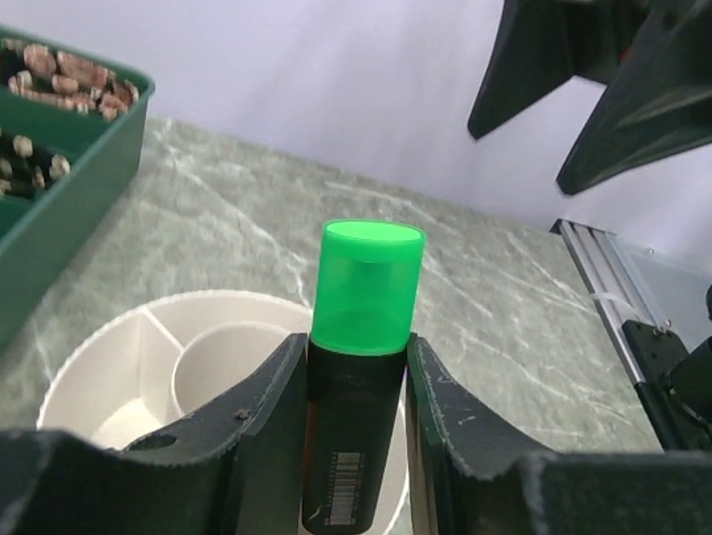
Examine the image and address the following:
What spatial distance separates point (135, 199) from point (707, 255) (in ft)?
2.41

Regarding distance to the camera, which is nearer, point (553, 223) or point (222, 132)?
point (222, 132)

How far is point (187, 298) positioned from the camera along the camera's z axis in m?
0.26

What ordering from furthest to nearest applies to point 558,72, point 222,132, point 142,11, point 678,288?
1. point 678,288
2. point 222,132
3. point 142,11
4. point 558,72

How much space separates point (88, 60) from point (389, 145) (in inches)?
12.14

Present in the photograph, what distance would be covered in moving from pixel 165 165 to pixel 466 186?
34.5cm

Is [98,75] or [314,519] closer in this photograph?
[314,519]

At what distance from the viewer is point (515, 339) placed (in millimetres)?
463

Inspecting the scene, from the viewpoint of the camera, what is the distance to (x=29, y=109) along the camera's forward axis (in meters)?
0.40

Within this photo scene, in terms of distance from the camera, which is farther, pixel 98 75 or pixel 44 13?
pixel 44 13

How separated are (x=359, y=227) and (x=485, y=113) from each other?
213 millimetres

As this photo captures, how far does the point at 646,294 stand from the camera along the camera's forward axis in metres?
0.60

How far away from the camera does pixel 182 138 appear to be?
547mm

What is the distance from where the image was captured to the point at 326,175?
58.1 centimetres

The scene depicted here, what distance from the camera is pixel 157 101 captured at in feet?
1.90

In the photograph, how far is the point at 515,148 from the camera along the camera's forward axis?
0.61 meters

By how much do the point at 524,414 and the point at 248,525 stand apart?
36.7 cm

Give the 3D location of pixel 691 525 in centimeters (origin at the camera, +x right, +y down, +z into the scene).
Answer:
(2.0, 1.5, 2.9)

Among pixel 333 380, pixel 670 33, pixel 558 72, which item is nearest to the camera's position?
pixel 333 380

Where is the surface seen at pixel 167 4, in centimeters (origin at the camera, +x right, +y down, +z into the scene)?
(-18.6, -26.0, 52.9)

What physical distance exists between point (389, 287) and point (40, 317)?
0.30 metres

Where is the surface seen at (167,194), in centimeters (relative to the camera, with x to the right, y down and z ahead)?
(-16.6, -6.4, 46.9)

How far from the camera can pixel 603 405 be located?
1.420ft
